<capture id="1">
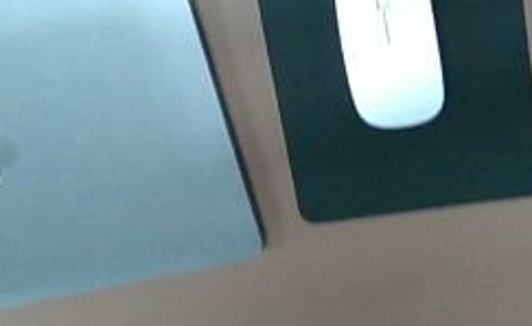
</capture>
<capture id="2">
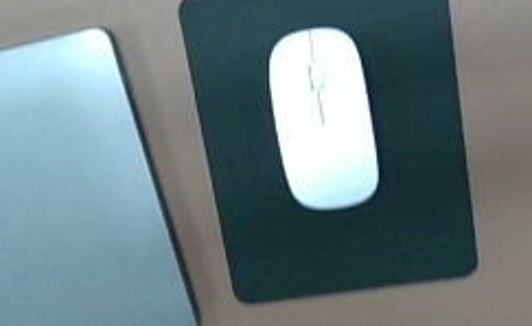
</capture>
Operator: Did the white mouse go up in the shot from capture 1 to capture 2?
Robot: no
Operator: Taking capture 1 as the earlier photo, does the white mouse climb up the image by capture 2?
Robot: no
